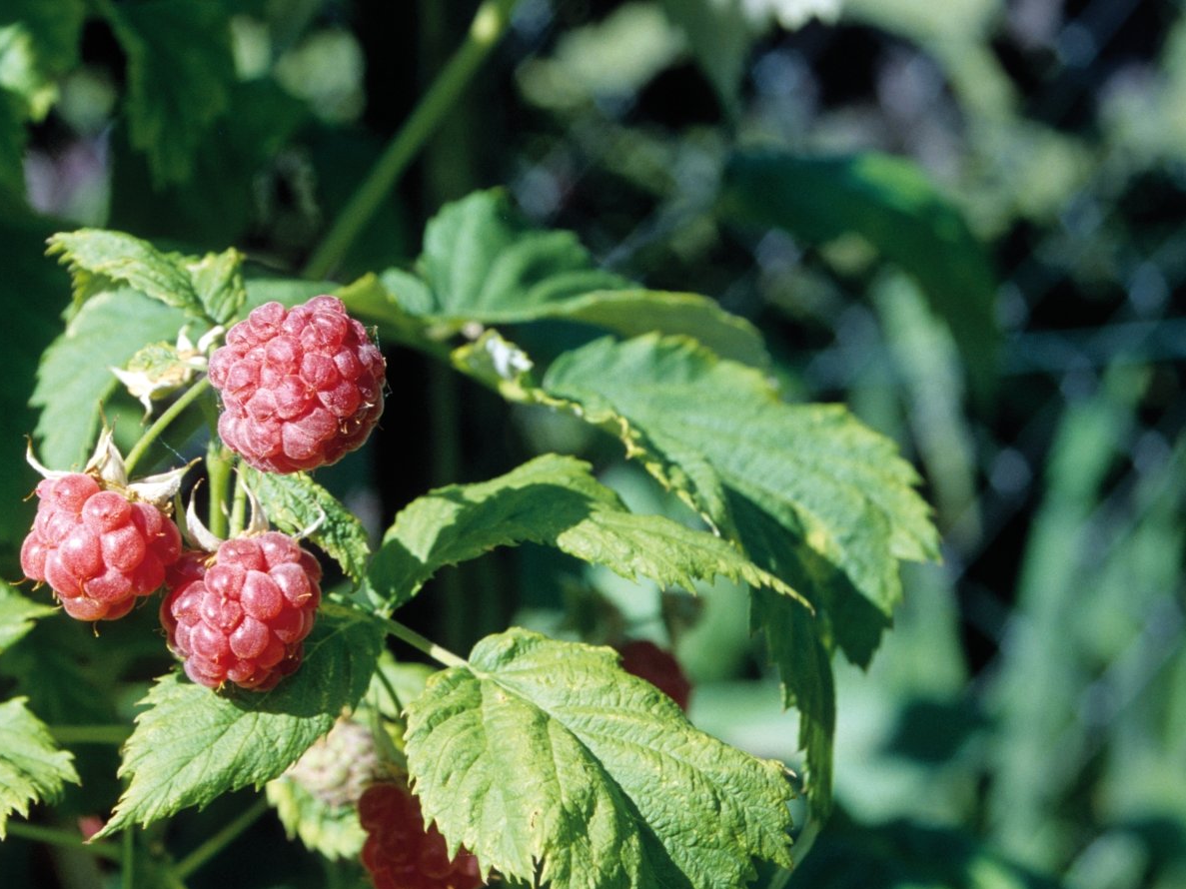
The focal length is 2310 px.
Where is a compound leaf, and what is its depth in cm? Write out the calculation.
Position in the image: (554, 523)
Endpoints: (391, 527), (790, 591)
Apparent span = √((790 − 391)² + (591 − 527)²) = 404 px
Real span ≈ 4.8 cm
Distance = focal length × real span / apparent span = 2310 × 4.8 / 404 = 27.4 cm
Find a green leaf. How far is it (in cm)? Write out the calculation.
Position in the image: (767, 499)
Endpoints: (633, 340), (880, 633)
Apparent span = √((880 − 633)² + (633 − 340)²) = 383 px
Real span ≈ 5.1 cm
Distance = focal length × real span / apparent span = 2310 × 5.1 / 383 = 30.8 cm
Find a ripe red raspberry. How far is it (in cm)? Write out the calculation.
Position in the image: (298, 386)
Endpoints: (243, 456), (351, 317)
Apparent span = √((351 − 243)² + (456 − 317)²) = 176 px
Real span ≈ 1.9 cm
Distance = focal length × real span / apparent span = 2310 × 1.9 / 176 = 24.9 cm
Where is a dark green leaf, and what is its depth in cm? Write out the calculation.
Position in the image: (241, 724)
Endpoints: (103, 830), (379, 642)
Apparent span = √((379 − 103)² + (830 − 642)²) = 334 px
Real span ≈ 3.7 cm
Distance = focal length × real span / apparent span = 2310 × 3.7 / 334 = 25.6 cm
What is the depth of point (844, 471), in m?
0.310
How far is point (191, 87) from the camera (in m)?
0.346
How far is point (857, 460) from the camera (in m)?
0.311
